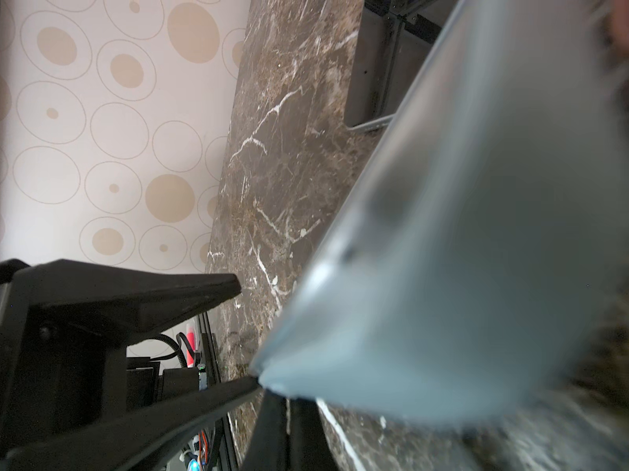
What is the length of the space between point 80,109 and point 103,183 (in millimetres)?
137

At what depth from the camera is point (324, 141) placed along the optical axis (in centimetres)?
18.9

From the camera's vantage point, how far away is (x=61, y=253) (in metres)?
0.503

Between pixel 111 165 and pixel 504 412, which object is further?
pixel 111 165

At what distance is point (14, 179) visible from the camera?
444 mm

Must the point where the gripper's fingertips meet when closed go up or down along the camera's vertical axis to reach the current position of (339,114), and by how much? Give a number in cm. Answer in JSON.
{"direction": "up", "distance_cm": 12.5}

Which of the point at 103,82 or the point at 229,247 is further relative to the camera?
the point at 103,82

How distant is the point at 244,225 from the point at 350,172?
0.714ft

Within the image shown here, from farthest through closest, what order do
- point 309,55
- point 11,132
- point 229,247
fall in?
point 11,132 > point 229,247 > point 309,55

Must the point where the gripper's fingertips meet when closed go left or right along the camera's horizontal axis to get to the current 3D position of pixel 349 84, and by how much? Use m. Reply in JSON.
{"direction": "right", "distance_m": 0.032}

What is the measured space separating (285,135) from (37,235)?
58.1cm

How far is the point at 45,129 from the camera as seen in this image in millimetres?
452

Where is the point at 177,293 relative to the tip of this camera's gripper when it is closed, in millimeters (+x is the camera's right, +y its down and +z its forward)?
(-53, -24, 23)

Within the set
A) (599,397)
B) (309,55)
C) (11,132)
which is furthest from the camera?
(11,132)

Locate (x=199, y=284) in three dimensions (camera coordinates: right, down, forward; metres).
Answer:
(-0.055, 0.022, 0.120)

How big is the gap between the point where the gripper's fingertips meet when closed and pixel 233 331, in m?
0.256

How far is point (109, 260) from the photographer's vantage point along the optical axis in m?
0.548

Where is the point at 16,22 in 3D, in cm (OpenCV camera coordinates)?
(-51.9, -34.8, 40.7)

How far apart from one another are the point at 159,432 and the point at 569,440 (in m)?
0.115

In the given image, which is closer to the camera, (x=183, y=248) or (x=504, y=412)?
(x=504, y=412)

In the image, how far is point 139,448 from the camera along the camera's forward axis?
81 mm

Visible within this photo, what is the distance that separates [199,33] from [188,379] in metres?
0.626

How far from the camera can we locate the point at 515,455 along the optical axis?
0.077 metres

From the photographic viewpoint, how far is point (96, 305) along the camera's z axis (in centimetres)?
10.3

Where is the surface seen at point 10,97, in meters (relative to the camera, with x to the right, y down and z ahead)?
(-0.547, -0.234, 0.421)

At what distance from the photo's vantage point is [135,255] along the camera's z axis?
571 millimetres

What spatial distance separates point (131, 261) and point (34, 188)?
0.715 feet
